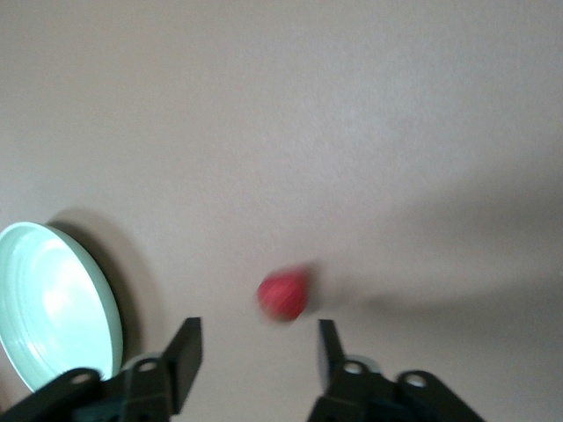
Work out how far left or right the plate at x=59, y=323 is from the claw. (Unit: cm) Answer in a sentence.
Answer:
The sideways correction needed to align the end effector with the plate at x=59, y=323 is 21.9 centimeters left.
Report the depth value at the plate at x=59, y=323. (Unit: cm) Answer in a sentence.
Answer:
From where the picture was taken, the plate at x=59, y=323 is about 34.7 centimeters away.
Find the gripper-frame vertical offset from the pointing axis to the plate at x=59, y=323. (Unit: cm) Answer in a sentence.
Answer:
The TCP, moving up or down in the tool frame to center on the plate at x=59, y=323, needs to go 7.5 centimeters down.
